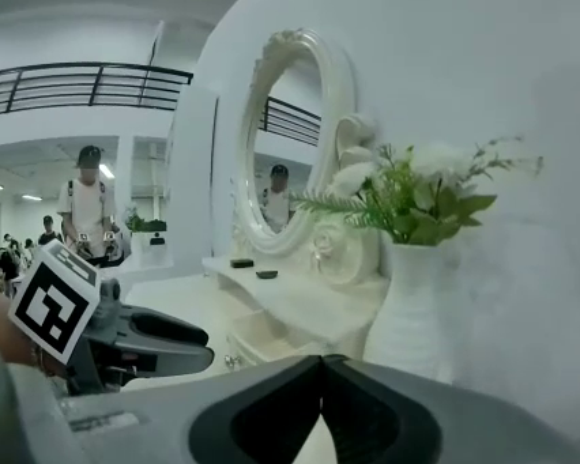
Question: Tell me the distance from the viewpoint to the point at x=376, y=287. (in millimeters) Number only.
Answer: 312

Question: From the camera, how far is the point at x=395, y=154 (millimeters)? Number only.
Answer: 223

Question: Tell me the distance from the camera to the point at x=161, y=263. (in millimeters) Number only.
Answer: 1294

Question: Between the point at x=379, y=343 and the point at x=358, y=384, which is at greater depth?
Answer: point at x=379, y=343

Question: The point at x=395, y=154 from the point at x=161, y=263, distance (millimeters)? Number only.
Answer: 1490

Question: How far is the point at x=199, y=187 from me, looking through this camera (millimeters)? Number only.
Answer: 1285

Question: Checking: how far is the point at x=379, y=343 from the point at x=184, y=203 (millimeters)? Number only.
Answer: 1320

